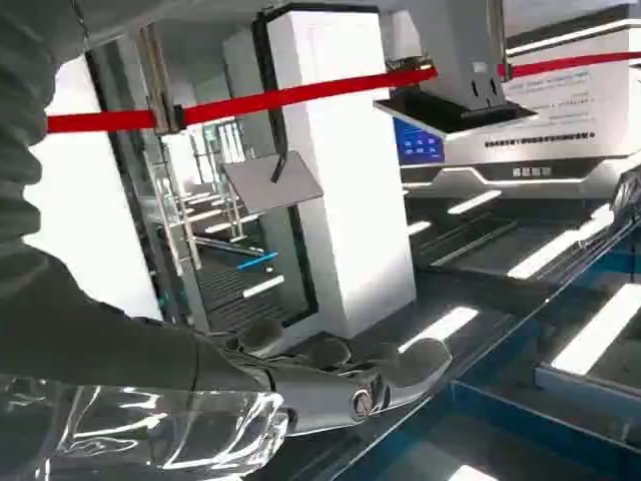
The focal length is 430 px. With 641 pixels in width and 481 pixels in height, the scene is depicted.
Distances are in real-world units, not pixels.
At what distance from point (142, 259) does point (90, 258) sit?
0.334 meters

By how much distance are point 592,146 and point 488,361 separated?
5.092 m

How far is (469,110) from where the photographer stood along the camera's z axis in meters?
1.280

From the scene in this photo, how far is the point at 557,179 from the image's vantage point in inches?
255.46

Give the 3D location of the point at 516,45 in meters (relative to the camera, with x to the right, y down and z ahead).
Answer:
(2.892, -2.879, 6.295)

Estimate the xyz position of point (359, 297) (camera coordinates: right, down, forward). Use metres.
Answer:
(0.348, 0.509, 3.884)

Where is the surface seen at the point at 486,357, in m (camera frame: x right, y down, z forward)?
(1.041, 0.734, 2.678)

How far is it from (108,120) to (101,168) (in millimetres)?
2083

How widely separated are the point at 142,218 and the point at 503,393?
105.26 inches

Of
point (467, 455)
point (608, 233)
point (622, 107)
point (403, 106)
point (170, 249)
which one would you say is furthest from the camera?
point (622, 107)

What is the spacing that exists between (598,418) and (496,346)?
2.170 ft

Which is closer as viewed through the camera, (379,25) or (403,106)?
(403,106)

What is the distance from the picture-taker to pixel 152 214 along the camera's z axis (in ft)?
10.282

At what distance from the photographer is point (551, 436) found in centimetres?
221.6

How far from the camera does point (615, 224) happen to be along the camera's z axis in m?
4.408

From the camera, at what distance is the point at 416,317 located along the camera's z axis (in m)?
4.044

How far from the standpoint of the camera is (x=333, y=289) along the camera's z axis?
384.0cm

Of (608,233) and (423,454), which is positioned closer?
(423,454)

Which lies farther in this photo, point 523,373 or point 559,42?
point 559,42

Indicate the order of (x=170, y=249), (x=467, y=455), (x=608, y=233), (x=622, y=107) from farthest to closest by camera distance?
1. (x=622, y=107)
2. (x=608, y=233)
3. (x=170, y=249)
4. (x=467, y=455)

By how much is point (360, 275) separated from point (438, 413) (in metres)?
1.573

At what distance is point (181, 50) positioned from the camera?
3569mm

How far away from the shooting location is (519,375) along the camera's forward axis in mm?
2732
